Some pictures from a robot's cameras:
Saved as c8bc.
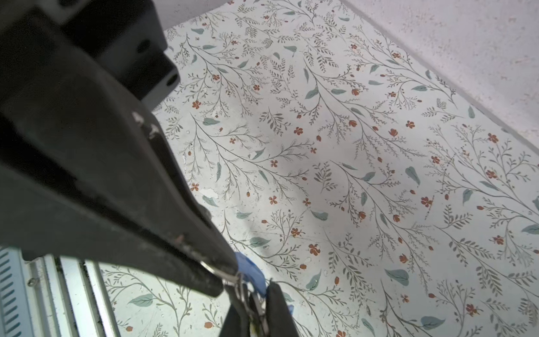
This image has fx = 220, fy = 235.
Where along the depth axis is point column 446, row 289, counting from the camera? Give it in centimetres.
31.2 cm
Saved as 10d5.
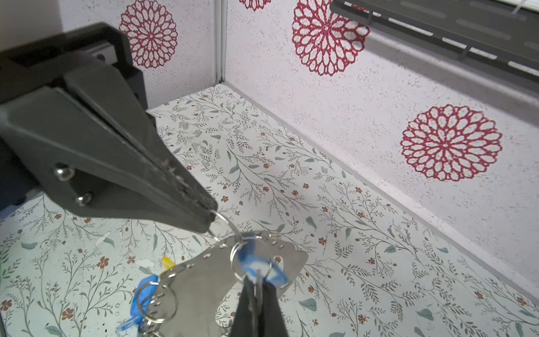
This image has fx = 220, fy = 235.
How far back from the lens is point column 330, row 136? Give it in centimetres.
68.2 cm
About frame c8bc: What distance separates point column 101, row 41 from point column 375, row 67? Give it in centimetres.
52.7 cm
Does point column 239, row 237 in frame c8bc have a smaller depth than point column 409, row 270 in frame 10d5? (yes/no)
yes
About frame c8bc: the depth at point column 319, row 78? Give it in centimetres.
46.4 cm
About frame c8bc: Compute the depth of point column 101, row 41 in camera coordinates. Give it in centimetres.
6.8 cm
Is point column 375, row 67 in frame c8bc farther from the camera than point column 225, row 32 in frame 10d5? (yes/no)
no
